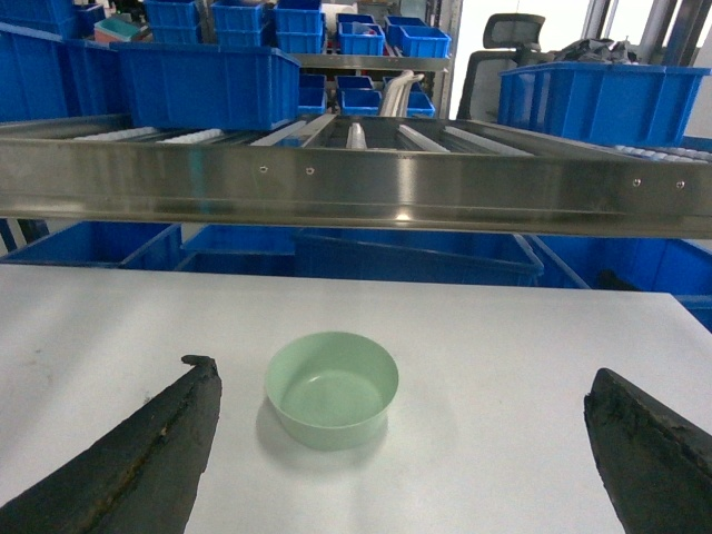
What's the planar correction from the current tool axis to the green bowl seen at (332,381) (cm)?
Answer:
Left: 4.6cm, then down: 24.4cm.
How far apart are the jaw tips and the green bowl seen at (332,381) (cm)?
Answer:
About 35.8cm.
